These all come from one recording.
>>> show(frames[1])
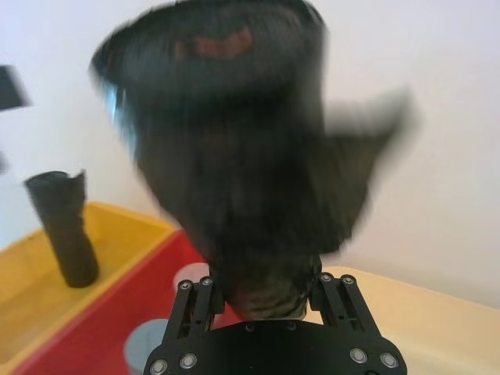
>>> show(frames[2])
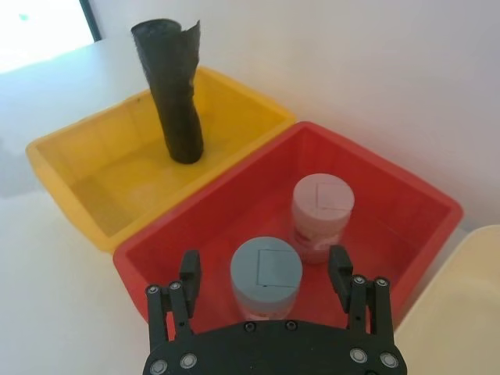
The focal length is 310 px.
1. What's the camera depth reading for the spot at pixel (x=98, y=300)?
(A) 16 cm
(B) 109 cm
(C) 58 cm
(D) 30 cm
D
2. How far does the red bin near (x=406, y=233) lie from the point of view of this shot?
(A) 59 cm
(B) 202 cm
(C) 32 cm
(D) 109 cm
C
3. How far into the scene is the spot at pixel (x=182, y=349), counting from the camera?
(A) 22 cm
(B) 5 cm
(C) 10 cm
C
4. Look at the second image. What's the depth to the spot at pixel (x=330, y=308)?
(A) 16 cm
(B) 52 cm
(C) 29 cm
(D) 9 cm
C
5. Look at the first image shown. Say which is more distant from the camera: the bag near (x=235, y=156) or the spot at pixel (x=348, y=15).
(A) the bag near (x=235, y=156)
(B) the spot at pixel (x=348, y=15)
B
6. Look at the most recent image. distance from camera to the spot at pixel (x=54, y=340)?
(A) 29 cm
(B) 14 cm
A
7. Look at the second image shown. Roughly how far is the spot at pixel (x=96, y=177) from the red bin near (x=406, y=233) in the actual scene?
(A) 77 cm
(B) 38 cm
B
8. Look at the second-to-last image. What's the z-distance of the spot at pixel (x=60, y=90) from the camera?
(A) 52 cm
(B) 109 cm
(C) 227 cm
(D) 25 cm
A
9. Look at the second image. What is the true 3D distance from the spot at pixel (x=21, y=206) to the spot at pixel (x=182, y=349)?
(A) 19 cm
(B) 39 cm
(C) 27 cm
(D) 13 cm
B
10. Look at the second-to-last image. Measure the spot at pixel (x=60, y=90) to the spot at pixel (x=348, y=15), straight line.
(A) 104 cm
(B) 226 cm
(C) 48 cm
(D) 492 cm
C
